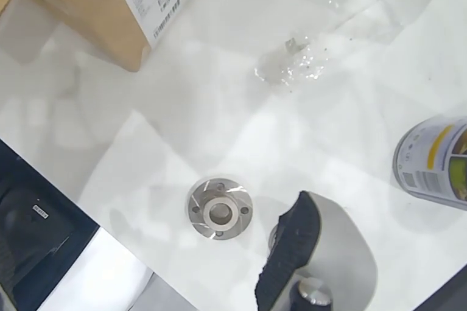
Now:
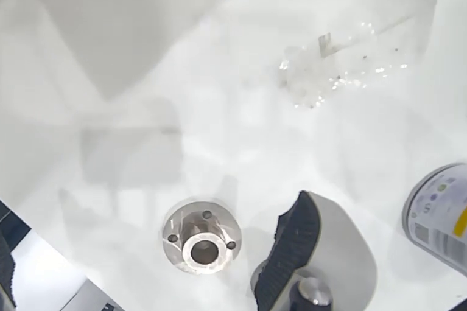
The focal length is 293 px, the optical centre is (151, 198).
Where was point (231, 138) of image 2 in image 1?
[232, 125]
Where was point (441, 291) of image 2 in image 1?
[456, 240]
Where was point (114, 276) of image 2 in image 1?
[153, 249]
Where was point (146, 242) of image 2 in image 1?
[176, 217]
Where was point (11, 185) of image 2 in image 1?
[73, 181]
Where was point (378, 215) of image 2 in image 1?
[370, 173]
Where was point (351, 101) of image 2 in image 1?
[323, 83]
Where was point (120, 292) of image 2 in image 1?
[159, 263]
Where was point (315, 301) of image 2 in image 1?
on the gripper
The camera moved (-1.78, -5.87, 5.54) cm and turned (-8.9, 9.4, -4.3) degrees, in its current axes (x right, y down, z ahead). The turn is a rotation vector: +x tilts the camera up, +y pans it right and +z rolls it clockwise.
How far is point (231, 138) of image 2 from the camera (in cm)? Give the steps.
Same point in image 1: (232, 125)
Lens distortion: small
Corrected for the turn = (232, 125) rotated by (8.9, -9.4, 4.3) degrees = (192, 82)
Parallax in y = 82 - 138 = -56 px
Pixels from centre = 82 - 198 = -116 px
Depth = (focal length * move down - pixels from centre * move ahead) / parallax = (293 * (-5.87) - (-116) * 5.54) / (-56) = (-1719.91 - (-642.64)) / (-56) = -1077.27 / (-56) = 19.2 cm
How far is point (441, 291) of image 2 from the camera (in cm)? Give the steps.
Same point in image 1: (456, 240)
Lens distortion: too large to triangulate
Depth ~ 21.5 cm
